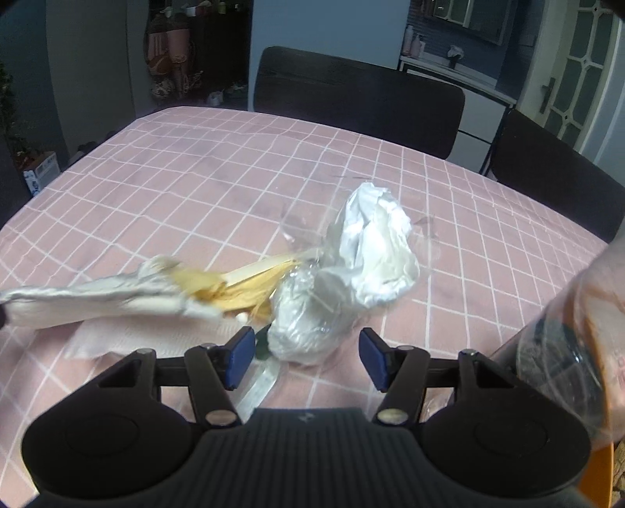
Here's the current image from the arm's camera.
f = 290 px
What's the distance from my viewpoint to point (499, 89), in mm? 1461 mm
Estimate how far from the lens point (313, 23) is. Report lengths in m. 1.235 m
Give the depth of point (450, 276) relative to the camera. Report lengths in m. 0.263 m
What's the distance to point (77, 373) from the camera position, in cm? 15.6 cm
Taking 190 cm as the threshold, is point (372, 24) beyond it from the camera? no
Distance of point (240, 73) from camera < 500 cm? yes
